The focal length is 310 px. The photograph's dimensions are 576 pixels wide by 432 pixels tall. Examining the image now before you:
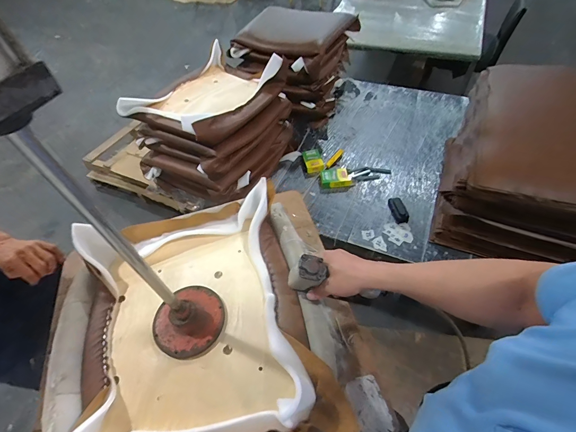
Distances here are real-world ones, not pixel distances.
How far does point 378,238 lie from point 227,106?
75.1 cm

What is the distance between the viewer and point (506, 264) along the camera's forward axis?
432 millimetres

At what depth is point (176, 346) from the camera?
0.615 m

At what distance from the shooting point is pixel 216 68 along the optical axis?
1.392 meters

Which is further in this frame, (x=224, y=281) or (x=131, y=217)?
(x=131, y=217)

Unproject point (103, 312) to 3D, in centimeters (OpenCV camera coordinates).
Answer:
(-40.4, 21.1, 68.0)

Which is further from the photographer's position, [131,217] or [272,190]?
[131,217]

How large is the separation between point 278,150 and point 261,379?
985 mm

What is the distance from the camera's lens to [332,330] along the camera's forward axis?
0.663 m

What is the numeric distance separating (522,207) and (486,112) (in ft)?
1.038

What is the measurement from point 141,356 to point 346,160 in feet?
3.532

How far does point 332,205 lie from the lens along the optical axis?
123.6 centimetres

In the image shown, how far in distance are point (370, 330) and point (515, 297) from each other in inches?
42.30

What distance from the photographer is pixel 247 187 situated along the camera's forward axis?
1.233m

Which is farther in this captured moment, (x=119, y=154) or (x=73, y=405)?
(x=119, y=154)

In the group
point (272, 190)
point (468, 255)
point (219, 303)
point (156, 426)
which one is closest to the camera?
point (156, 426)

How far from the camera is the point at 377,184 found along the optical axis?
50.72 inches

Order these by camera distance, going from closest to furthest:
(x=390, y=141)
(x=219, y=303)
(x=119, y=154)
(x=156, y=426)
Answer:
(x=156, y=426)
(x=219, y=303)
(x=390, y=141)
(x=119, y=154)

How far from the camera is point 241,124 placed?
110.6cm

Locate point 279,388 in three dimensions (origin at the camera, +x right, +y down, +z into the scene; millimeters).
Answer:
(-16, 312, 561)

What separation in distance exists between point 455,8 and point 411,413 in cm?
263.0

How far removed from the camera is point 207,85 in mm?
1264

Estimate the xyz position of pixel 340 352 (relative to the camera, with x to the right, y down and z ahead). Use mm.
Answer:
(108, 280, 636)
